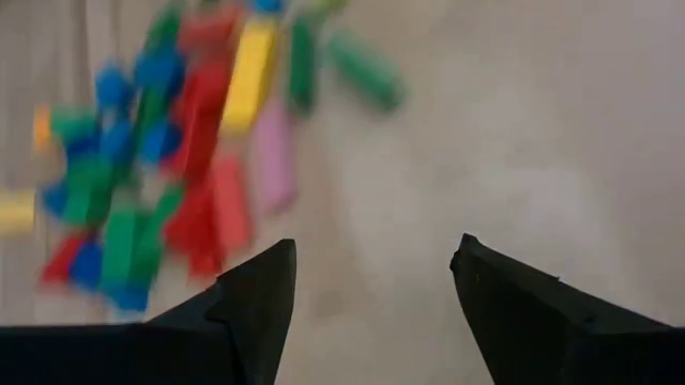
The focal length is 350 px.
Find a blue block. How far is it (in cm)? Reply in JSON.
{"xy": [163, 138], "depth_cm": 28.2}
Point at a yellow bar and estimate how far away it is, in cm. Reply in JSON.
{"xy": [253, 65], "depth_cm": 28.6}
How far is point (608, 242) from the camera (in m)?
0.190
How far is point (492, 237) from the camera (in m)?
0.210
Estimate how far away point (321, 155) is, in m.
0.261
